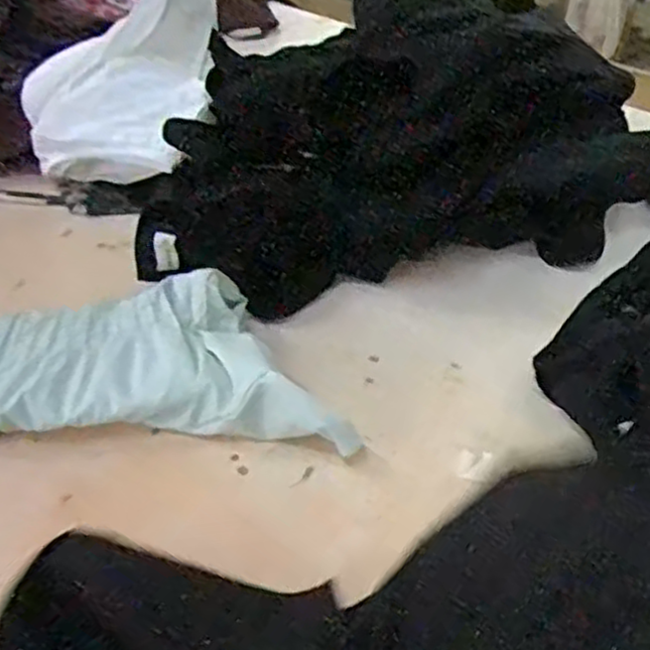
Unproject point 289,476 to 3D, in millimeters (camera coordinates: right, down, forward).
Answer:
(-27, 121, 600)

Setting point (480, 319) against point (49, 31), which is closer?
point (480, 319)

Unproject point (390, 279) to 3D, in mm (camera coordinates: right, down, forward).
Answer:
(73, -50, 825)

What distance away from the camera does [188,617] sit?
48.2 centimetres

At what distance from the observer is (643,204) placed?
853 millimetres

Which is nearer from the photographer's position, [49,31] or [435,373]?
[435,373]

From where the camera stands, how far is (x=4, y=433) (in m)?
0.654

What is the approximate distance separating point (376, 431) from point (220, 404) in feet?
0.431

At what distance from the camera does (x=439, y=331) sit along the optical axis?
75.5 centimetres

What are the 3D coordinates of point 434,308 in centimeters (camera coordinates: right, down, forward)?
(11.6, -1.8, 78.8)

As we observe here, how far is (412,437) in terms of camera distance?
63.1cm

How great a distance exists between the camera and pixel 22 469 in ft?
2.024

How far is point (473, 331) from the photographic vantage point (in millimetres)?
750

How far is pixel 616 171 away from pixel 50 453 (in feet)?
2.227

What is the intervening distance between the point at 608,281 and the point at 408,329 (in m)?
0.224

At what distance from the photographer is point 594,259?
0.824 metres

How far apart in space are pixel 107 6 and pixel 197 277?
88.2 cm

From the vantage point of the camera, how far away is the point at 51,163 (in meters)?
0.957

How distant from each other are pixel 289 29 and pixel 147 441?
3.700 feet

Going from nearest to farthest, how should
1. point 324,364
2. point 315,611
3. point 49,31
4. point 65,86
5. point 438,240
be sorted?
point 315,611 < point 324,364 < point 438,240 < point 65,86 < point 49,31

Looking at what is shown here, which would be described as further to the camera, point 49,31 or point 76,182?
point 49,31

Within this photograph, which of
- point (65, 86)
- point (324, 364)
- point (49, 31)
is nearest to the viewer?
point (324, 364)

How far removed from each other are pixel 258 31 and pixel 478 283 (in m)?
0.860
